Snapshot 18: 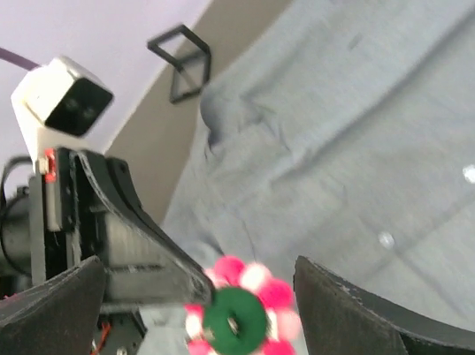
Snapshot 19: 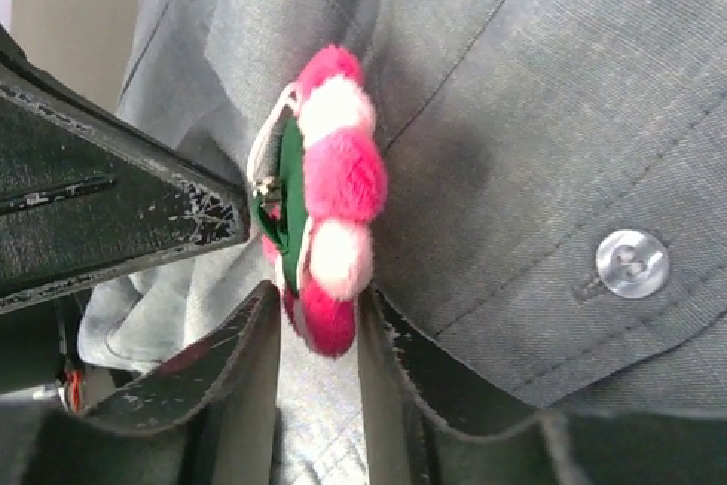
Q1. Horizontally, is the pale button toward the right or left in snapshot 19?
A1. right

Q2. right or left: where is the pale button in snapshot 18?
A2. right

